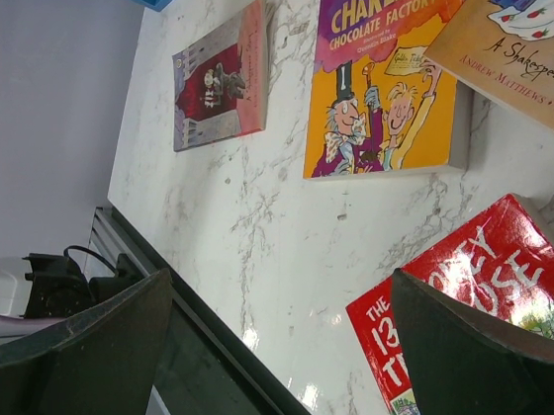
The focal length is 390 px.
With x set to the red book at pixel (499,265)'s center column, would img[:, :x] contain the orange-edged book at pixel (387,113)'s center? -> yes
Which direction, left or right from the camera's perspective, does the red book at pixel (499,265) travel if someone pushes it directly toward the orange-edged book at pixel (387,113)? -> left
